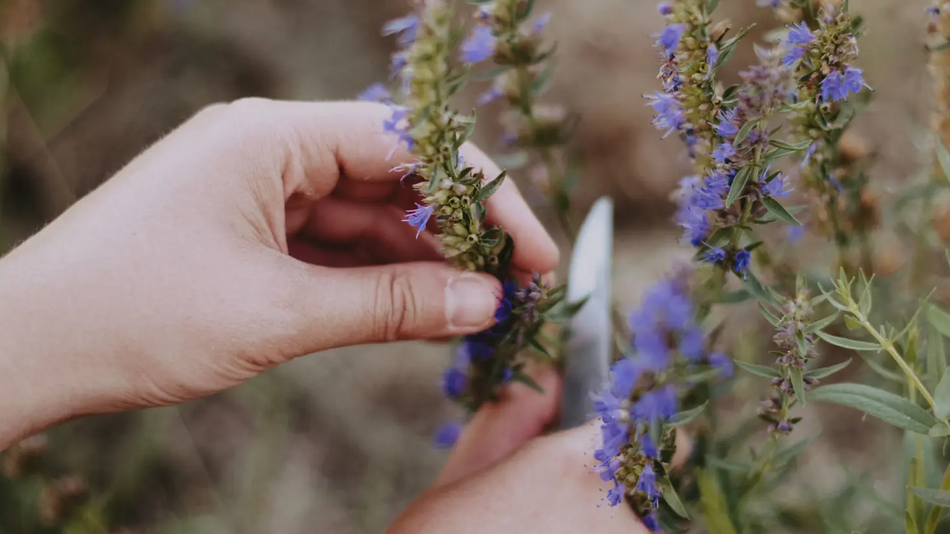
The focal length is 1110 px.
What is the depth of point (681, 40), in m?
0.282
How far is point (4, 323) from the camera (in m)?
0.329
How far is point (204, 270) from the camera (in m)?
0.332
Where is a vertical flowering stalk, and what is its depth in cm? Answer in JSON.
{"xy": [458, 201], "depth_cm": 29.9}
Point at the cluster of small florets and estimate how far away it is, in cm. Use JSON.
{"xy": [651, 397], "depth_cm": 27.6}
